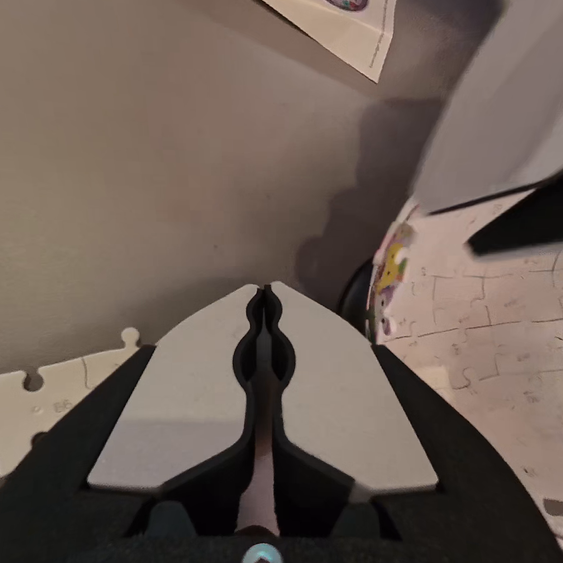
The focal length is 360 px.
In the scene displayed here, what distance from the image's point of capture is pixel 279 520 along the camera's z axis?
13.2cm

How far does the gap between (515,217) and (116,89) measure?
142 mm

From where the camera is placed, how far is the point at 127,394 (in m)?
0.077

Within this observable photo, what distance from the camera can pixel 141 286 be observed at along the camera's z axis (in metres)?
0.131

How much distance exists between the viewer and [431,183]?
77 millimetres

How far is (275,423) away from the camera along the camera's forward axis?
0.071m

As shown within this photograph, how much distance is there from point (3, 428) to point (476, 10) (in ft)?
1.143

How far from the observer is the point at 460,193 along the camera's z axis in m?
0.072

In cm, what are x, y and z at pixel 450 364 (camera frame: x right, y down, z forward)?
(8.0, 4.1, 17.4)

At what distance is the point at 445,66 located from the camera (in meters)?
0.240

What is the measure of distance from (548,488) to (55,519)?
17.0 cm

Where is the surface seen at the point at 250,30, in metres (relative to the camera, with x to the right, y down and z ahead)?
(-0.015, -0.113, 0.179)

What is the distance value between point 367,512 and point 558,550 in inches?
1.10

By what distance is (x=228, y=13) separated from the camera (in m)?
0.175

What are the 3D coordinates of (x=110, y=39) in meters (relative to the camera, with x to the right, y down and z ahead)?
(-0.067, -0.092, 0.148)

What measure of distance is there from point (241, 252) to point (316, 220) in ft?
0.137

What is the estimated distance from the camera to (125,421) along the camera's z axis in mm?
71
